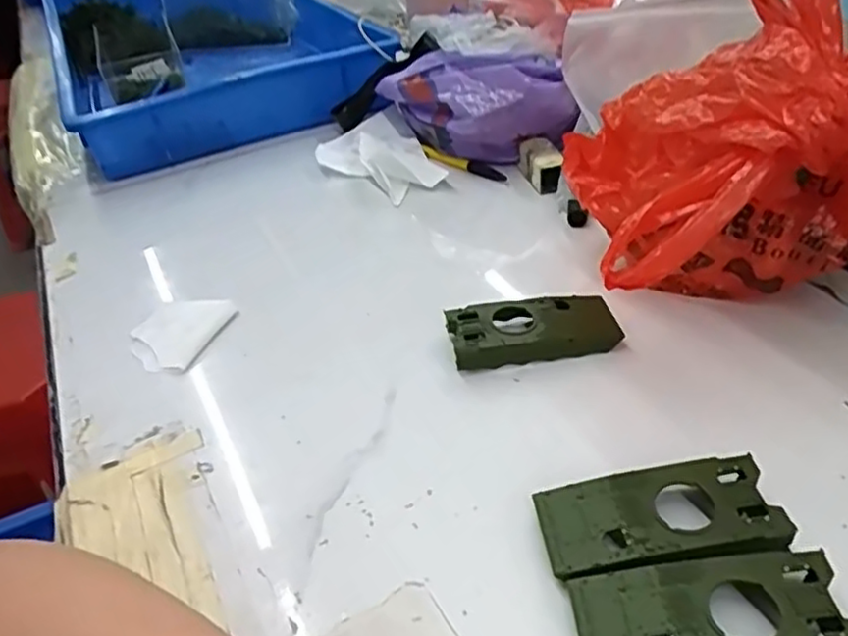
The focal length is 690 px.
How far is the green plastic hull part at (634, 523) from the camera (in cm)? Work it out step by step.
Endpoints: (543, 541), (782, 508)
Actual span ≈ 11.1 cm
Span in the image = √((782 − 543)² + (541 − 508)²) = 241 px
Depth = focal length × actual span ÷ span in the image = 690 × 11.1 ÷ 241 = 31.8 cm
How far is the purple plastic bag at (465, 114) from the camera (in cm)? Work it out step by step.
Endpoints: (377, 95), (578, 108)
Actual span ≈ 19.2 cm
Span in the image = √((578 − 377)² + (108 − 95)²) = 201 px
Depth = focal length × actual span ÷ span in the image = 690 × 19.2 ÷ 201 = 65.9 cm
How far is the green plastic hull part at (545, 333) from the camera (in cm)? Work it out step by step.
Endpoints: (451, 340), (615, 318)
Actual span ≈ 10.5 cm
Span in the image = √((615 − 451)² + (340 − 318)²) = 165 px
Depth = focal length × actual span ÷ span in the image = 690 × 10.5 ÷ 165 = 43.9 cm
